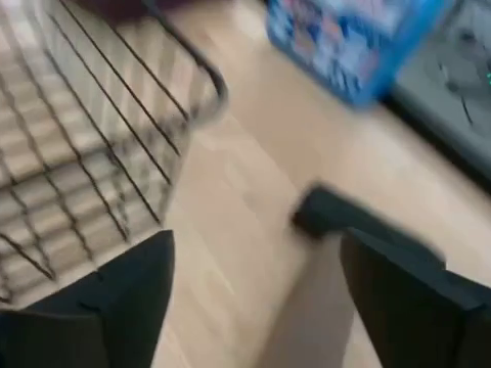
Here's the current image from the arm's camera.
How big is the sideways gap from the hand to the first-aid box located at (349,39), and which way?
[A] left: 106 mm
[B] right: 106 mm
[B] right: 106 mm
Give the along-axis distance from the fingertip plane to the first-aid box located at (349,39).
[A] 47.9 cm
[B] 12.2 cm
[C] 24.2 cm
[C] 24.2 cm
